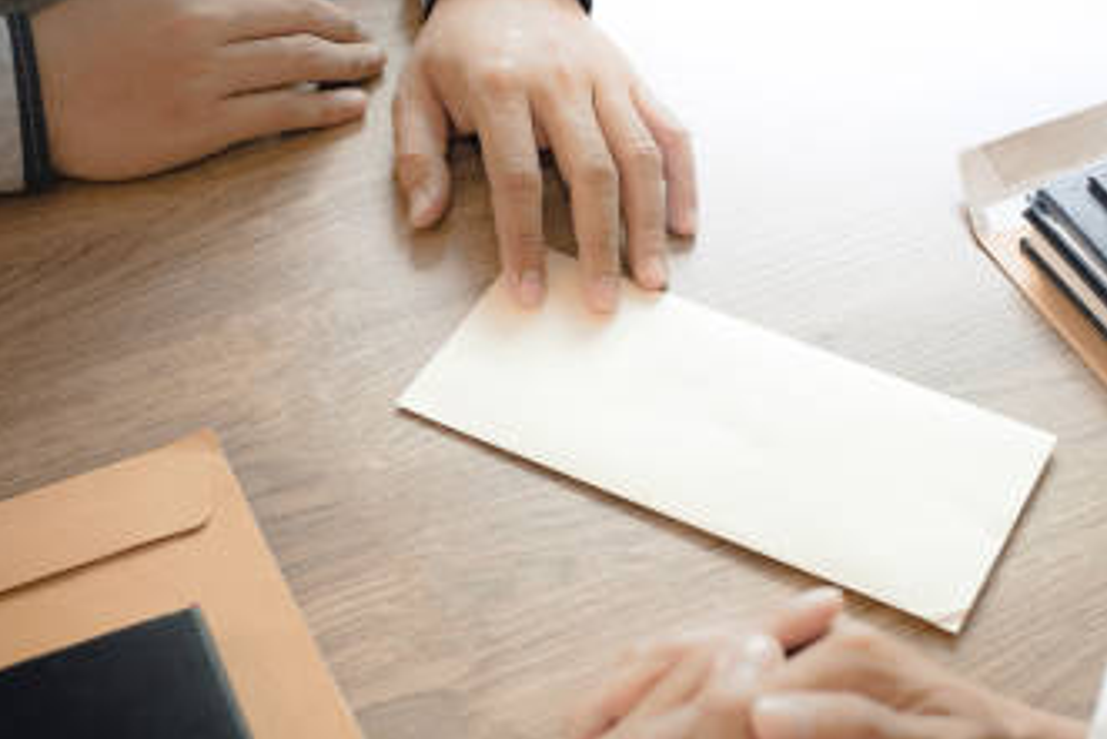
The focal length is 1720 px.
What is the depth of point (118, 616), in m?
0.514
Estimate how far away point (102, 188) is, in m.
0.618
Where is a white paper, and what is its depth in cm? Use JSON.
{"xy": [747, 439], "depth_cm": 56.0}
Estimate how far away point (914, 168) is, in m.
0.641
